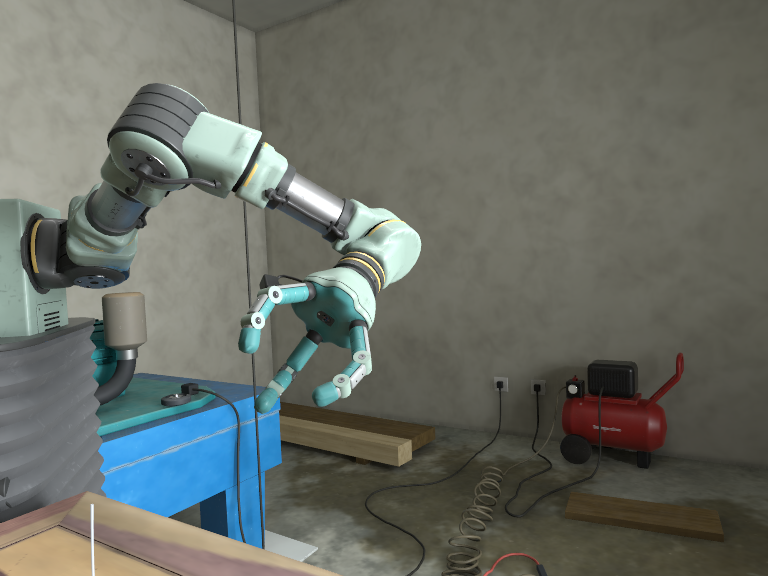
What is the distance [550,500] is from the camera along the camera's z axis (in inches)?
92.90

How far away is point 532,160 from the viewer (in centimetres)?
308.1

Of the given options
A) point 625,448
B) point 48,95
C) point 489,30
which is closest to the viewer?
point 625,448

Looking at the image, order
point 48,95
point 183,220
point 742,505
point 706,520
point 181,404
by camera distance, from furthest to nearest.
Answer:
1. point 183,220
2. point 48,95
3. point 742,505
4. point 706,520
5. point 181,404

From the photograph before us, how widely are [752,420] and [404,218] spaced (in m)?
2.143

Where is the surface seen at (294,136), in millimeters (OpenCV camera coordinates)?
(-645, -1092, 3986)

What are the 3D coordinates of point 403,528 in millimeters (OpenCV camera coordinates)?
(76, 943, 2169)

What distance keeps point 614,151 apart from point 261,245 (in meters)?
2.510

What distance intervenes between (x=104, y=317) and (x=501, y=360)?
2.210m

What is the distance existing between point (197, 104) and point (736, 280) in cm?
273.9

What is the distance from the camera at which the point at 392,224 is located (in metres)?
0.659

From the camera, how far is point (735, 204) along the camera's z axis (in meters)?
2.587

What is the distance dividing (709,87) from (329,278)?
2.755 m

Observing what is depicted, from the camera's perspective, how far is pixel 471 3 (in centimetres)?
321.4

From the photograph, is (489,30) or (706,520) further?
(489,30)

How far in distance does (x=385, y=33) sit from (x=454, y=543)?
9.788ft

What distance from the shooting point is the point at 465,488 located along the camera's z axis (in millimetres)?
2521

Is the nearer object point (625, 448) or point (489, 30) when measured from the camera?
point (625, 448)

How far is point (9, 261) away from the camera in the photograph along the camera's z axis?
809mm

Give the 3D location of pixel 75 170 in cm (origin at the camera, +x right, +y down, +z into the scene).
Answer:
(-166.7, -63.5, 298.9)

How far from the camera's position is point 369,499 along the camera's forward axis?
96.41 inches

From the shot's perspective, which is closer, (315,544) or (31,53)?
(315,544)

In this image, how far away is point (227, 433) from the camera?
1820mm
